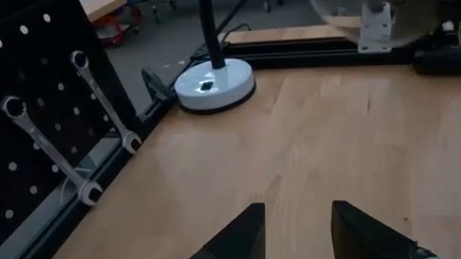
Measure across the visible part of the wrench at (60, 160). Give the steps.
True span ≈ 14.0 cm
Edges: (4, 98), (96, 200)
Apparent span = sqrt((96 - 4)^2 + (200 - 98)^2) = 137 px
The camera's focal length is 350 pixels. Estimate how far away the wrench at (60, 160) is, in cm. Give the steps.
Depth = focal length * true span / apparent span = 350 * 14.0 / 137 = 35.8 cm
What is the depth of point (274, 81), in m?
0.557
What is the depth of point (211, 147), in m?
0.450
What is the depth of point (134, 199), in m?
0.396
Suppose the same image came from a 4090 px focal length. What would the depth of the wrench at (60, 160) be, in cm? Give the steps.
Depth = focal length * true span / apparent span = 4090 * 14.0 / 137 = 418.0 cm
